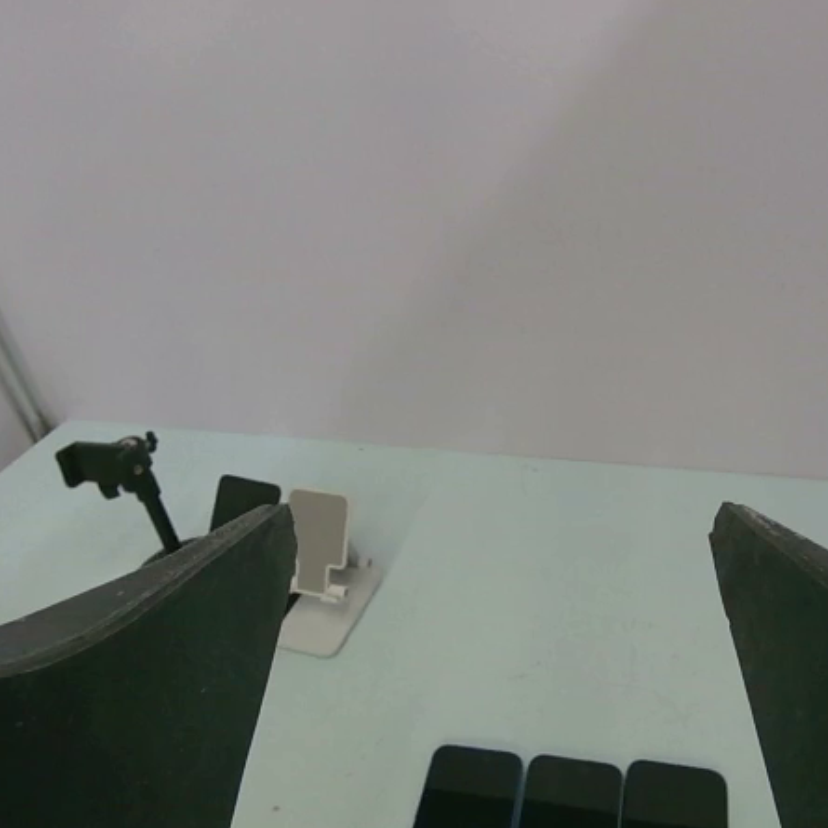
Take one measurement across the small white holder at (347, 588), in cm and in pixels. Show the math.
True size ≈ 14.5 cm
Edges: (325, 656), (338, 495)
Size in the image = √((338 - 325)² + (656 - 495)²) = 162 px
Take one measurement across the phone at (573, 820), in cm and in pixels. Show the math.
True size ≈ 6.7 cm
Edges: (520, 815), (616, 825)
Size in the image = √((616 - 520)² + (825 - 815)²) = 97 px
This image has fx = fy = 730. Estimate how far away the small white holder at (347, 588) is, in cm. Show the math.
Depth = focal length · true size / size in the image = 730 · 14.5 / 162 = 65.3 cm
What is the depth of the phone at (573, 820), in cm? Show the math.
Depth = focal length · true size / size in the image = 730 · 6.7 / 97 = 50.4 cm
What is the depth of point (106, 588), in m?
0.099
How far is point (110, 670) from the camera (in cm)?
8.2
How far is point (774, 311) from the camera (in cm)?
69.0
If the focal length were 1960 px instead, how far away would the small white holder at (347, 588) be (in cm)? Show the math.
Depth = focal length · true size / size in the image = 1960 · 14.5 / 162 = 175.4 cm
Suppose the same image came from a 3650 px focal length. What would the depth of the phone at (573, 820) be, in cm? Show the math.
Depth = focal length · true size / size in the image = 3650 · 6.7 / 97 = 252.1 cm
